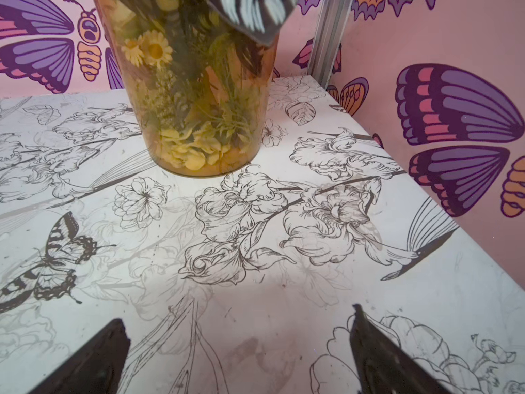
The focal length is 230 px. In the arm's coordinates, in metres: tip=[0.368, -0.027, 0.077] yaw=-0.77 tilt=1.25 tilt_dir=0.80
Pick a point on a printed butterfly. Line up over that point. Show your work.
Printed butterfly: pixel (48, 280)
Spot straight below the gripper: (238, 370)
Offset right in the picture ~ -0.145 m
Offset up in the picture ~ 0.050 m
Picture right, in the arm's axes = (cos(yaw), sin(yaw)) = (cos(-0.77), sin(-0.77)) = (0.718, -0.696)
Picture up, in the arm's axes = (-sin(yaw), cos(yaw)) = (0.696, 0.718)
Move = offset right * picture right + offset up * picture up = -0.145 * (0.718, -0.696) + 0.050 * (0.696, 0.718) = (-0.069, 0.137) m
Goal = tip + move = (0.368, -0.027) + (-0.069, 0.137) = (0.299, 0.110) m
Length of the move = sqrt((-0.069)**2 + 0.137**2) = 0.153 m
Already lined up (within 0.02 m)? 0.153 >= 0.02, so no
